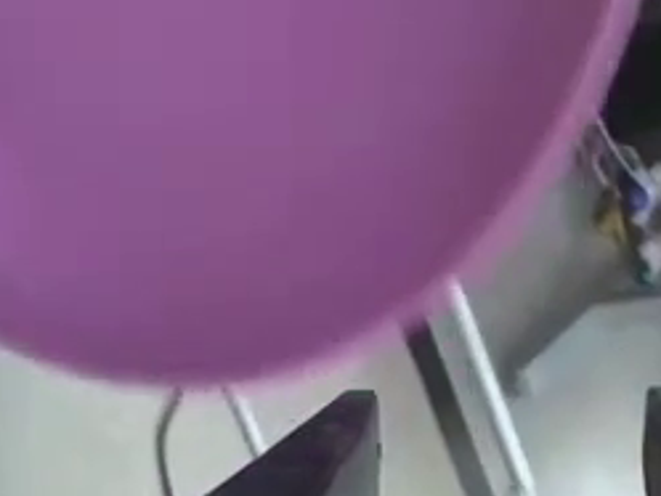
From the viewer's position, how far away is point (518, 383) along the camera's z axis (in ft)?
5.793

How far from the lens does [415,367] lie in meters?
1.640

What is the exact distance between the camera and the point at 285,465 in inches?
3.22

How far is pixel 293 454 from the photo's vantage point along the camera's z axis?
0.084m

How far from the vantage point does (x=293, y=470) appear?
0.080 meters

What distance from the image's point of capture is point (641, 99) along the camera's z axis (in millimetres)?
2089

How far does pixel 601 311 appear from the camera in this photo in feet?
6.162

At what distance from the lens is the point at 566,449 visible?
1.895 meters

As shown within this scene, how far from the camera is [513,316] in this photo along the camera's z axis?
181.3 cm
